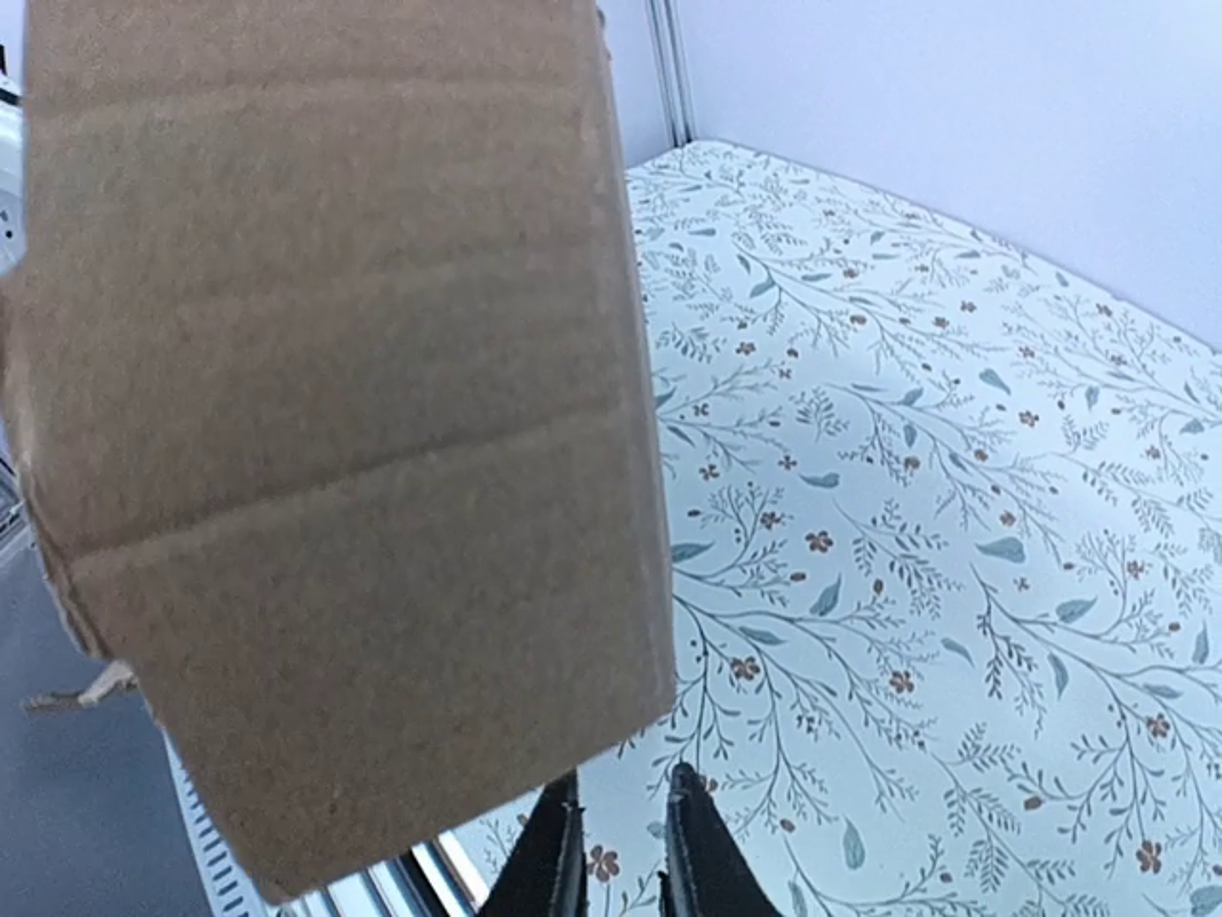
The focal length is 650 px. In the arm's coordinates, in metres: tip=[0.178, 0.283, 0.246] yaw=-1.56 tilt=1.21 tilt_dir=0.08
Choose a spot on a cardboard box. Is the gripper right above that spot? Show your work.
Cardboard box: pixel (329, 405)
Spot straight below the gripper: (621, 790)
Error right in the image ≈ -0.009 m
Error up in the image ≈ 0.010 m
Image right, in the arm's axes = (cos(yaw), sin(yaw)) = (cos(-1.56), sin(-1.56)) = (0.011, -1.000)
Image up, in the arm's axes = (-sin(yaw), cos(yaw)) = (1.000, 0.011)
Move = error right × image right + error up × image up = -0.009 × (0.011, -1.000) + 0.010 × (1.000, 0.011) = (0.010, 0.009) m
Goal = tip + move = (0.178, 0.283) + (0.010, 0.009) = (0.188, 0.292) m
Length of the move = √(0.010² + 0.009²) = 0.013 m
Lined up (within 0.02 m)? 0.013 < 0.02, so yes
